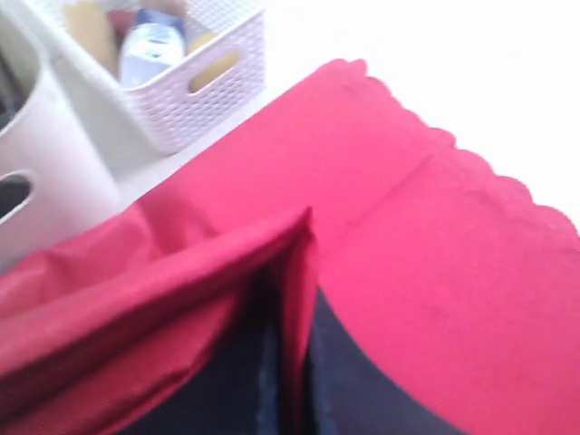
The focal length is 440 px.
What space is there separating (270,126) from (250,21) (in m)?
0.092

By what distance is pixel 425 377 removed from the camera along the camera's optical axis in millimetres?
283

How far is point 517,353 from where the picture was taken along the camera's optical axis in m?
0.287

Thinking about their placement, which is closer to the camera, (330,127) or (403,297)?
(403,297)

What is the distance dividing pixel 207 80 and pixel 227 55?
0.026 meters

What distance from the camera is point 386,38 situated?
44.7 centimetres

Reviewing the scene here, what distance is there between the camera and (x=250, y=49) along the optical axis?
1.218 ft

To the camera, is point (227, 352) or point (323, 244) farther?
point (323, 244)

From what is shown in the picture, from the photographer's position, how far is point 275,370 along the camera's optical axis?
7.8 cm

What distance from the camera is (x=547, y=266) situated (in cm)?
31.6

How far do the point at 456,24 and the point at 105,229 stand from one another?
38.1 cm

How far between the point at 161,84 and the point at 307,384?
0.976ft

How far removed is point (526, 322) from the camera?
29.7 centimetres

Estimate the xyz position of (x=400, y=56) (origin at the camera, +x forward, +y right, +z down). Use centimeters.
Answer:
(43.4, 10.8, -13.6)

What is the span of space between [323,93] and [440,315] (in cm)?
21.9

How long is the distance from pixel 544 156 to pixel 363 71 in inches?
6.74

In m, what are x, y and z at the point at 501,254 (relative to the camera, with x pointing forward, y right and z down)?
(0.323, 0.153, 0.041)

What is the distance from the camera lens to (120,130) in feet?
1.348

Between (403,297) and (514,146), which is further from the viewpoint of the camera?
(514,146)

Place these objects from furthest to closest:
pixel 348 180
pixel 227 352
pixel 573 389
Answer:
1. pixel 348 180
2. pixel 573 389
3. pixel 227 352

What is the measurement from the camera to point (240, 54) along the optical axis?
36.9 centimetres

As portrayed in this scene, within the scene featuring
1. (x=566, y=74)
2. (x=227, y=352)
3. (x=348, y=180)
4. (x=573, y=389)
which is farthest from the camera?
(x=566, y=74)

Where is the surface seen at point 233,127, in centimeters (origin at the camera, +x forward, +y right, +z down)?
(40.6, -5.0, -6.4)
